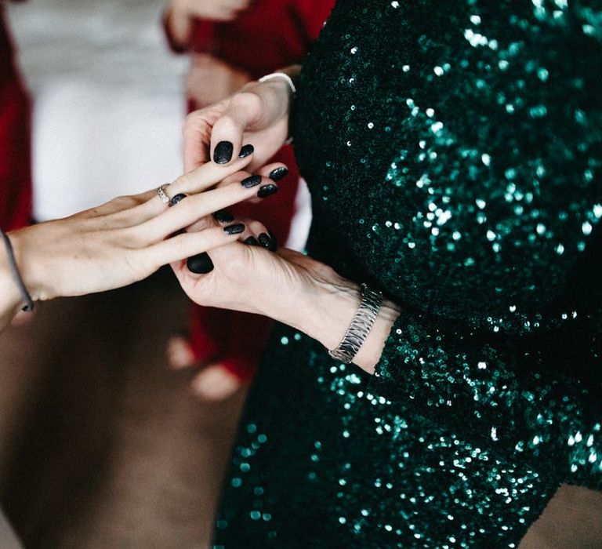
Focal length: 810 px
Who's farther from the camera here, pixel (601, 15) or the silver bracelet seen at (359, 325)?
silver bracelet seen at (359, 325)
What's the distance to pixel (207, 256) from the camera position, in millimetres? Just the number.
597
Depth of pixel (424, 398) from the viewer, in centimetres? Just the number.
56.3
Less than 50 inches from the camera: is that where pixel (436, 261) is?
Yep
